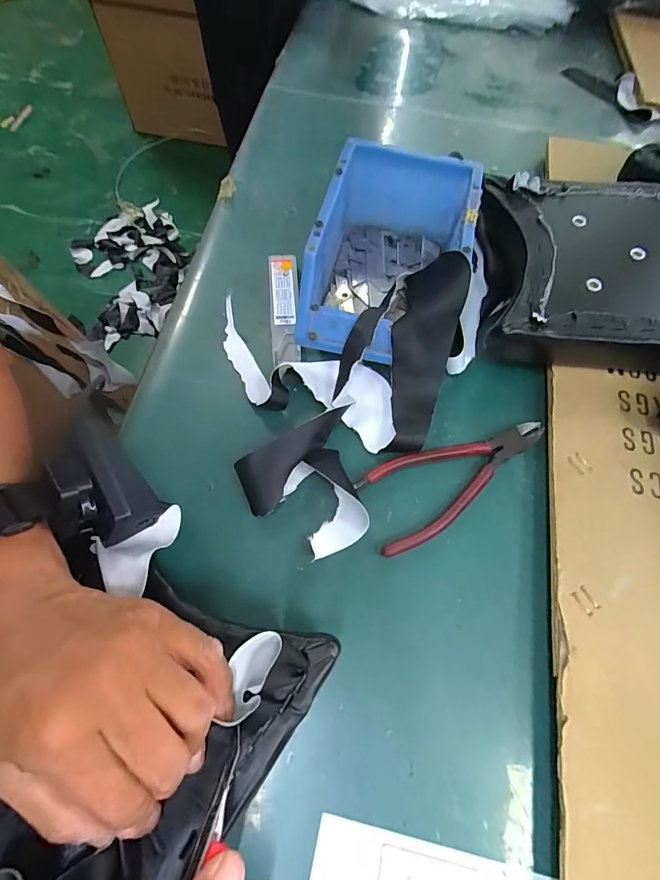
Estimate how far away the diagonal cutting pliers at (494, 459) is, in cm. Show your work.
Edge pixels: (356, 489), (525, 423)
True size parallel to the image plane ≈ 13.5 cm
Size in pixels = √((525 - 356)² + (489 - 423)²) = 181 px
Focal length ≈ 410 px
Depth = focal length × true size / size in pixels = 410 × 13.5 / 181 = 30.6 cm
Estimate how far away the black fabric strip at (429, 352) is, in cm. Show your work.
Edge pixels: (447, 251), (389, 450)
True size parallel to the image plane ≈ 15.9 cm
Size in pixels = √((447 - 389)² + (450 - 251)²) = 207 px
Depth = focal length × true size / size in pixels = 410 × 15.9 / 207 = 31.5 cm
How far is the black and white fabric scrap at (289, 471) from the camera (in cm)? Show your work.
Edge pixels: (287, 431), (334, 553)
True size parallel to the image plane ≈ 9.0 cm
Size in pixels = √((334 - 287)² + (553 - 431)²) = 131 px
Depth = focal length × true size / size in pixels = 410 × 9.0 / 131 = 28.2 cm
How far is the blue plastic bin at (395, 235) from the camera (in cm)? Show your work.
Edge pixels: (378, 143), (339, 354)
True size parallel to the image plane ≈ 18.0 cm
Size in pixels = √((378 - 339)² + (354 - 143)²) = 215 px
Depth = focal length × true size / size in pixels = 410 × 18.0 / 215 = 34.3 cm
